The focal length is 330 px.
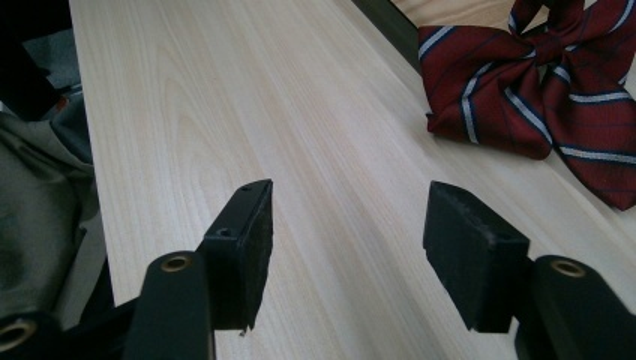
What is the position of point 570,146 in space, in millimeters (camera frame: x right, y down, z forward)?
(136, -18, 174)

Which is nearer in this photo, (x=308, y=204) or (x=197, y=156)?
(x=308, y=204)

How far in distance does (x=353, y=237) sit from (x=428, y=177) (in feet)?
0.18

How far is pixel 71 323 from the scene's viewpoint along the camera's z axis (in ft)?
0.83

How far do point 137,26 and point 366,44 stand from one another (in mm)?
208

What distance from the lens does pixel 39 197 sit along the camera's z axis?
270 mm

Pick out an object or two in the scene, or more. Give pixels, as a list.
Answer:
- red striped bow tie (539, 68)

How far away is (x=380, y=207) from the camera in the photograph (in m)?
0.19

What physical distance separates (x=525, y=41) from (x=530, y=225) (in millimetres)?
99

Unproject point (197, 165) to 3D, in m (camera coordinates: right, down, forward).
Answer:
(-0.080, -0.009, 0.216)

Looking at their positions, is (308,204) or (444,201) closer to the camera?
(444,201)

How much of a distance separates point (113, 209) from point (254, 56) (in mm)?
148

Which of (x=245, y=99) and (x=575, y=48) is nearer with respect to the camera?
(x=575, y=48)

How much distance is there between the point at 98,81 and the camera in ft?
0.87

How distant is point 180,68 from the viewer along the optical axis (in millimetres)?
259

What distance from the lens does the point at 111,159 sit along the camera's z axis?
22.9 centimetres

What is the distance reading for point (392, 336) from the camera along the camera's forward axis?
0.16 m

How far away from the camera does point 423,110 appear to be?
0.688 ft
